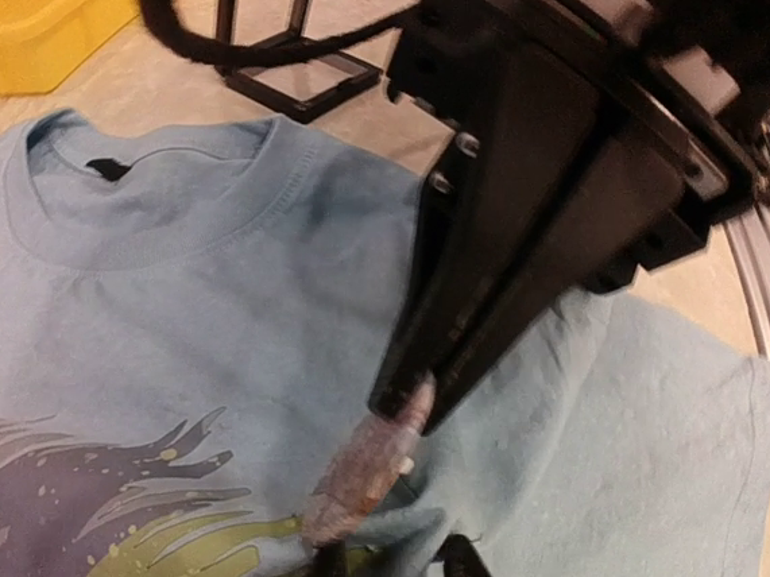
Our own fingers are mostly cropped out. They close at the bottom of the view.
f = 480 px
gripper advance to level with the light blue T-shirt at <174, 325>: 8.1 cm
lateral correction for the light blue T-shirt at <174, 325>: Left
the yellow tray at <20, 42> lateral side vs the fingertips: Left
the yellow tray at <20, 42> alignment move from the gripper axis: 22.8 cm to the left / 15.4 cm up
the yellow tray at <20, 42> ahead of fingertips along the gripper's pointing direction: 19.1 cm
